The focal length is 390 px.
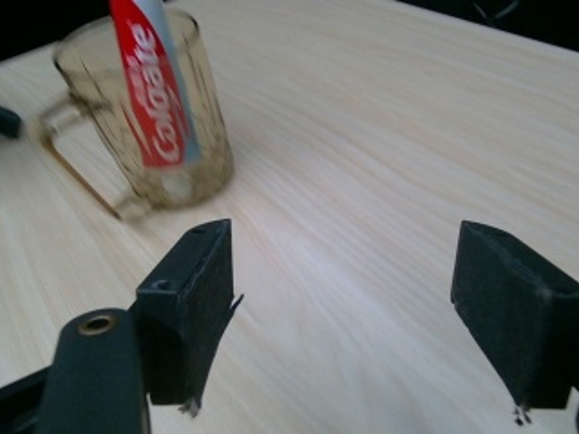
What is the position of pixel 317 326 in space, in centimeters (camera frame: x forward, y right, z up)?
(20.2, 1.5, -5.6)

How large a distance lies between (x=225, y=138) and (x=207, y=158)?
0.076ft

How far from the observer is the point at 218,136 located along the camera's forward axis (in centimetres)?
25.2

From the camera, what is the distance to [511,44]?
0.364 metres

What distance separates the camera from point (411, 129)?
0.297 m

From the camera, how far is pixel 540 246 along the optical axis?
215 millimetres

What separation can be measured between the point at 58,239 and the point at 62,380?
243mm

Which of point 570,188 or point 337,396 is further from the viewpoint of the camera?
point 570,188

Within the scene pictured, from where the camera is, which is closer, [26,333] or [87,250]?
[26,333]

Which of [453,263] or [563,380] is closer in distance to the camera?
[563,380]

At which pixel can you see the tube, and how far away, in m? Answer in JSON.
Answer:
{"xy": [152, 82], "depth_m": 0.205}

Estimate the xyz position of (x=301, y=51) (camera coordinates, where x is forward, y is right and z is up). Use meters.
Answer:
(0.399, 0.012, 0.168)

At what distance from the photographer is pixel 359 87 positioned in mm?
342

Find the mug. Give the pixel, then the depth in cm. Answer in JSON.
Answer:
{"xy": [147, 116], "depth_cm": 21.4}

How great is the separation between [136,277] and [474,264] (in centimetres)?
19.9

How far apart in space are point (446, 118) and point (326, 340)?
202 mm

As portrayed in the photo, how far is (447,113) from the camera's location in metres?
0.305

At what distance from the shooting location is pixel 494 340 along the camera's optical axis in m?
0.082

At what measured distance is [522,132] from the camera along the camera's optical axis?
0.919ft
